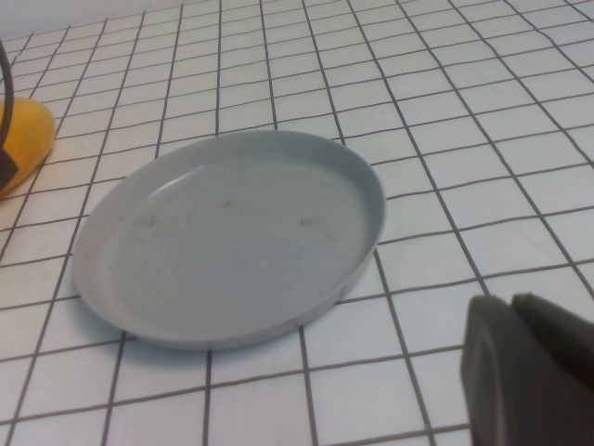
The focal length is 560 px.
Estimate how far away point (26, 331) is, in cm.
34.5
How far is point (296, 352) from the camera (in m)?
0.293
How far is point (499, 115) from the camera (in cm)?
43.2
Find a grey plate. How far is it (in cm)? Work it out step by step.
Location: (232, 242)
Opposite edges: (74, 280), (385, 202)
Span in pixels = √((385 − 74)² + (280 − 202)²) = 321 px
True span ≈ 19.4 cm
Depth = focal length × true span ÷ span in pixels = 560 × 19.4 ÷ 321 = 33.8 cm
